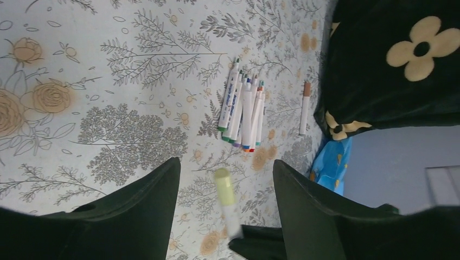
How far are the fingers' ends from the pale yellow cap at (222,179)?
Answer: 24 millimeters.
